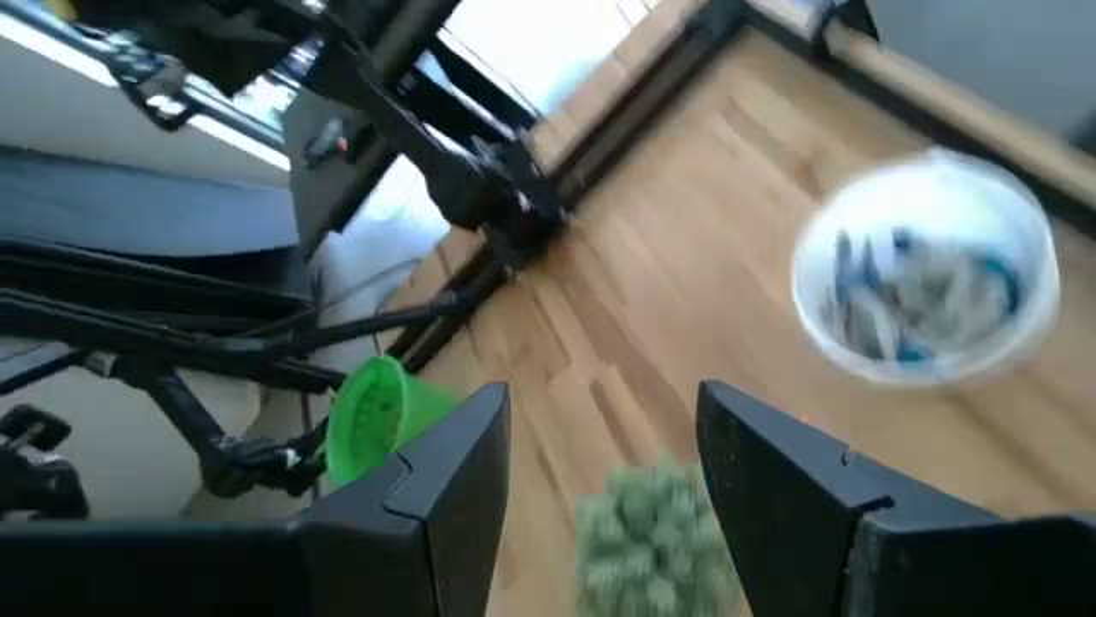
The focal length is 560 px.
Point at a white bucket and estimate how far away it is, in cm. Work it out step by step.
Location: (946, 196)
Edges: (888, 165), (960, 379)
Size in the image = √((960 - 888)² + (379 - 165)²) = 226 px
True size ≈ 15.3 cm
Depth = focal length · true size / size in the image = 560 · 15.3 / 226 = 37.9 cm
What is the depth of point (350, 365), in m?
0.824
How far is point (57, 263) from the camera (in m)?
2.362
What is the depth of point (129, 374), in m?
0.700
